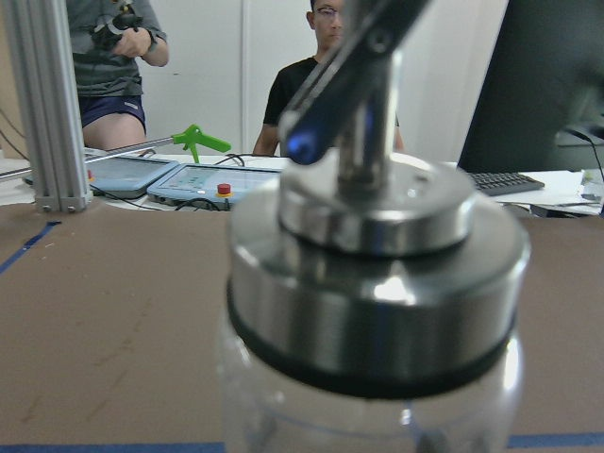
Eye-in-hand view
How far away does the spot at [132, 386] sit from the point where this was shot?

32.5 cm

Tell me the distance between the spot at [364, 234] and the spot at [243, 226].

7.3 cm

Depth of the spot at [252, 263] from the viewer?

21.1 cm

State how much farther from the camera the spot at [193, 246] is than the spot at [243, 226].

29.7 cm

Can you tell how far the spot at [444, 220] is from the camera?

20.7 cm

Estimate the distance between the camera and the spot at [364, 234].

19.7 cm

